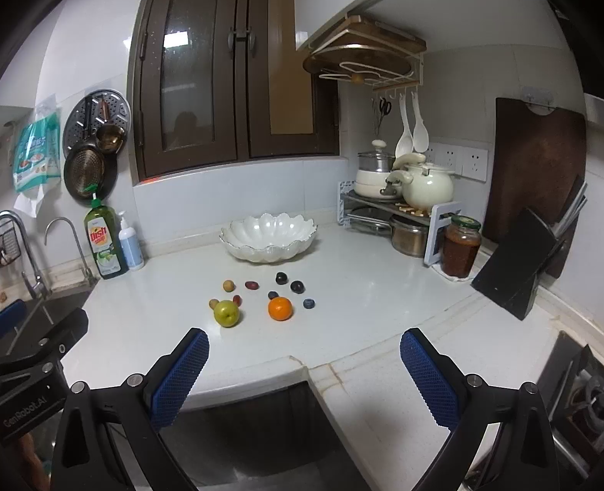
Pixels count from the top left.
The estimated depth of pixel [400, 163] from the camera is 62 cm.
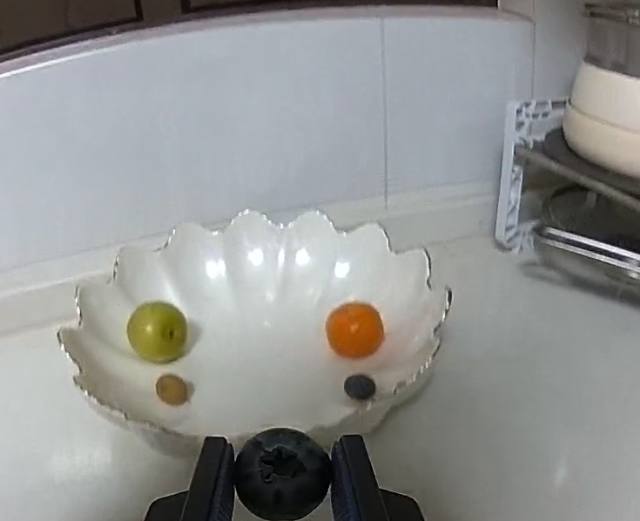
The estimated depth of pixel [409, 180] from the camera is 56 cm.
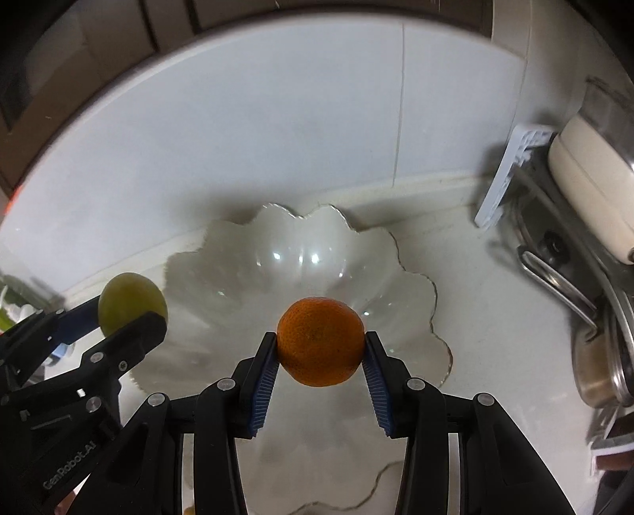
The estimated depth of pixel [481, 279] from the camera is 26 cm.
